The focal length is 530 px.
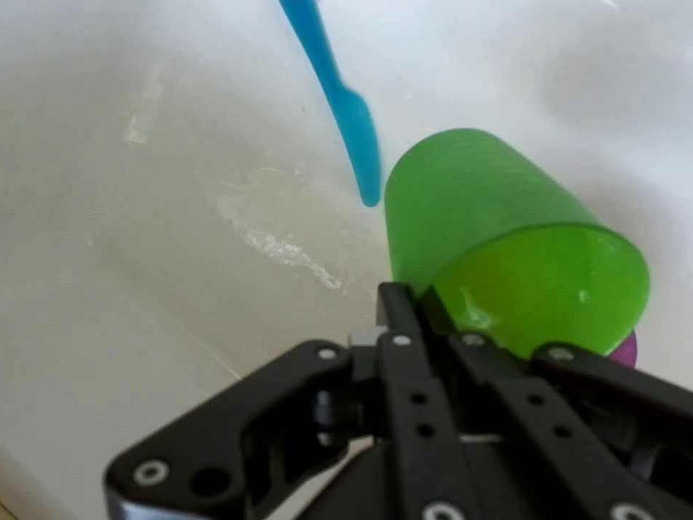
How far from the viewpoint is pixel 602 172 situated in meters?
0.322

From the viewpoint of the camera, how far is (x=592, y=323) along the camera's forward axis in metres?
0.185

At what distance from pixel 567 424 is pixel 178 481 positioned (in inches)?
2.58

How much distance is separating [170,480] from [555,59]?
1.023ft

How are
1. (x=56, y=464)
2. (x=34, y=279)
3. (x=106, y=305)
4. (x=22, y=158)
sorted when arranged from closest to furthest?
(x=56, y=464) < (x=22, y=158) < (x=34, y=279) < (x=106, y=305)

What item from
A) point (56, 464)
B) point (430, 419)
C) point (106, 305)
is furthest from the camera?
point (106, 305)

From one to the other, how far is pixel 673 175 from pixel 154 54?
1.130 feet

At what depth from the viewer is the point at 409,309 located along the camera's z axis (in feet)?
0.486

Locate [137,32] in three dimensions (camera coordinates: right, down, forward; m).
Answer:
(-0.149, -0.162, 0.368)

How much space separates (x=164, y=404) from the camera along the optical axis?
0.385 m

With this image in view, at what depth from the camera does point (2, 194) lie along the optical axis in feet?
1.169

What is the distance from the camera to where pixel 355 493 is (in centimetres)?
8.4

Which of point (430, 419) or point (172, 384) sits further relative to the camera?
point (172, 384)

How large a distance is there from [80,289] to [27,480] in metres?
0.145

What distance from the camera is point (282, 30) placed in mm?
351

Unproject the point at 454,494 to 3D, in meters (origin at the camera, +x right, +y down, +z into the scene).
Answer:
(0.015, 0.032, 0.074)

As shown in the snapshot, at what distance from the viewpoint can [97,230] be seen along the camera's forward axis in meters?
0.422

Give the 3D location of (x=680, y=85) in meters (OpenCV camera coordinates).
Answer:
(0.178, -0.094, 0.300)

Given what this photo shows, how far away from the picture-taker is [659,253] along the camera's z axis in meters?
0.325

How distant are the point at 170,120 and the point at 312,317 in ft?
0.596

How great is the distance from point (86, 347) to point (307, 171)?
0.210 metres

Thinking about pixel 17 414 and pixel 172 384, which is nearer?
pixel 17 414

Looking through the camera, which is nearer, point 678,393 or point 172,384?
point 678,393
